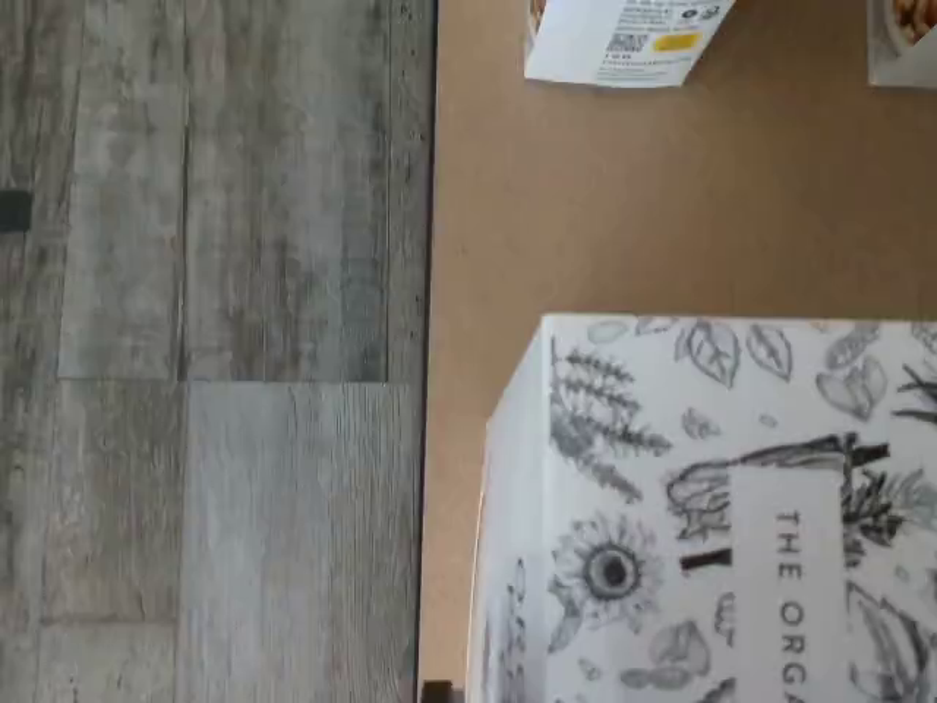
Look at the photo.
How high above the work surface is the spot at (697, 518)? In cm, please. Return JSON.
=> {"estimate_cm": 18.6}
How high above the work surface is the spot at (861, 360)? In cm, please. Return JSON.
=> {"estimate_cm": 18.5}
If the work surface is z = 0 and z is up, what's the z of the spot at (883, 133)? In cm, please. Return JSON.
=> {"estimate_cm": 0.0}
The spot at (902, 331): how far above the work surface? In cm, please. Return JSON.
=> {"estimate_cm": 18.4}
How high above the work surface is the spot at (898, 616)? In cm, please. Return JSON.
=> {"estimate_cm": 18.8}
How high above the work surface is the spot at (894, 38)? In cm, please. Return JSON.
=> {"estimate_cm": 1.9}
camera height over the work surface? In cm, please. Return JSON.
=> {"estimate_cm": 30.4}
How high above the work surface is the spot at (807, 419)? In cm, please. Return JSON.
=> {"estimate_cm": 18.5}
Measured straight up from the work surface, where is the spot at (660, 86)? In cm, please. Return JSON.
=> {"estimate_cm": 0.0}
